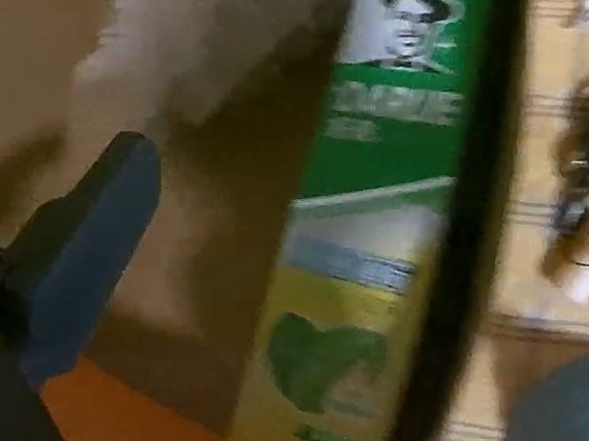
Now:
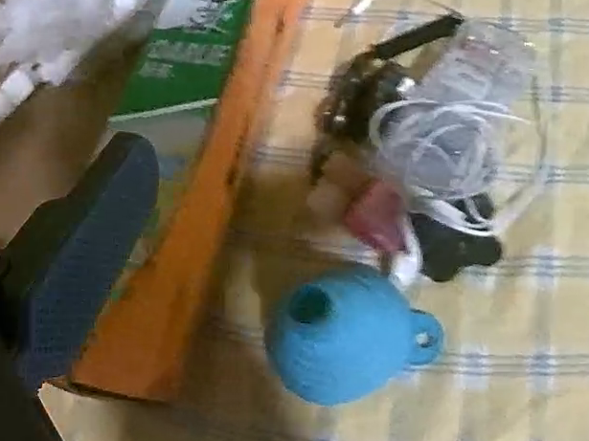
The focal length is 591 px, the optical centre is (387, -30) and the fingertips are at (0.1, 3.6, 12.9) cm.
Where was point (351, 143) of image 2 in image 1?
out of view
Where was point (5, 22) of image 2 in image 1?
[126, 68]
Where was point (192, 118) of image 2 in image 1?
[419, 206]
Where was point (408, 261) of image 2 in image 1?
out of view
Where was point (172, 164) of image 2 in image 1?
[398, 273]
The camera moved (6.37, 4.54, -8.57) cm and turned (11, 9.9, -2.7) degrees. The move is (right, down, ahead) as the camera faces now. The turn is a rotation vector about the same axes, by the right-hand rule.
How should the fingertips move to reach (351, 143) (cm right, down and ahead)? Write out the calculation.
In image 1: out of view, so can't triangulate
Depth by eye ≈ 27.7 cm
Right of the camera ≈ -1.8 cm
Down from the camera ≈ 8.3 cm
From the fingertips = (right, down, depth) - fingertips = (-1.8, 8.3, 27.7) - (0.1, 3.6, 12.9) = (-1.9, 4.7, 14.8) cm
Between the fingers? no
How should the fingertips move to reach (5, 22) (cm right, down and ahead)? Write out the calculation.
In image 1: (126, 68)
Lens distortion: large, but it has little effect on this depth
With the camera's turn undone = (126, 68) rotated by (-11, -9.9, 2.7) degrees = (-35, 190)
Disparity in y = 190 - 22 = 168 px
Pixels from centre = 190 - (-30) = 220 px
Depth = (focal length × move down - pixels from centre × move ahead) / disparity = (591 × 4.54 - 220 × (-8.57)) / 168 = (2683.14 - (-1885.4)) / 168 = 4568.54 / 168 = 27.2 cm
Right of the camera ≈ -20.8 cm
Down from the camera ≈ 2.8 cm
From the fingertips = (right, down, depth) - fingertips = (-20.8, 2.8, 27.2) - (0.1, 3.6, 12.9) = (-20.9, -0.8, 14.3) cm
Between the fingers? no
